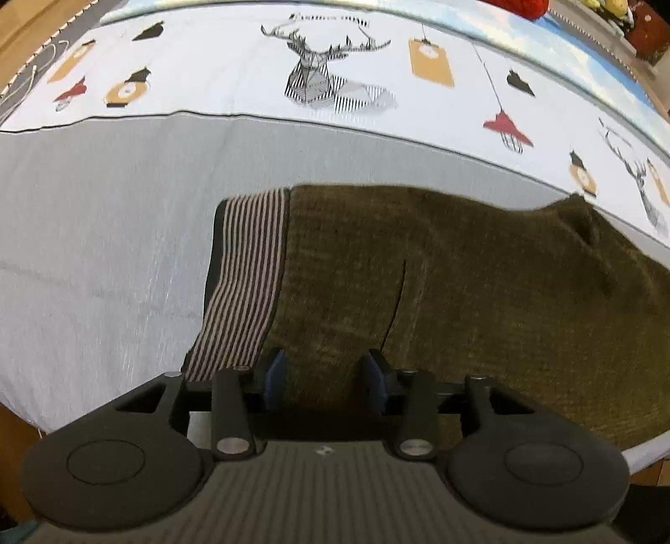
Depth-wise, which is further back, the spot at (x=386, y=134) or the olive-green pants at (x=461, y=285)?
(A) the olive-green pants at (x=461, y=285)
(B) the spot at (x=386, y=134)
(B) the spot at (x=386, y=134)
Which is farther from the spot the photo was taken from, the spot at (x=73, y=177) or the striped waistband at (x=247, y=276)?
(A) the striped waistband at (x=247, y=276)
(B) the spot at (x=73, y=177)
(B) the spot at (x=73, y=177)
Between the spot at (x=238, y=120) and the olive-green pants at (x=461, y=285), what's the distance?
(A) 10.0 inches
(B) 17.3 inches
(A) 10.0 inches
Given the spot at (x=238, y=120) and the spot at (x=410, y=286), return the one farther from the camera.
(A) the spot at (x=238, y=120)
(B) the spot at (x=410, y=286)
(A) the spot at (x=238, y=120)
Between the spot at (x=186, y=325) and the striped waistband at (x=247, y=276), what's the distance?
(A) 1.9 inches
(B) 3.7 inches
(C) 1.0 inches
(B) 3.7 inches
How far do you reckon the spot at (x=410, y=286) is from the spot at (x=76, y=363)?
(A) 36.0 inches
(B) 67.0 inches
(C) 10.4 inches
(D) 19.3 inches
(C) 10.4 inches
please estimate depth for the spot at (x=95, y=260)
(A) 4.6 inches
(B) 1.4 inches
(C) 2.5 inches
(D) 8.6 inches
(D) 8.6 inches
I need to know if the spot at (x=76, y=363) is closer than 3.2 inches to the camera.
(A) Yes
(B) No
(B) No
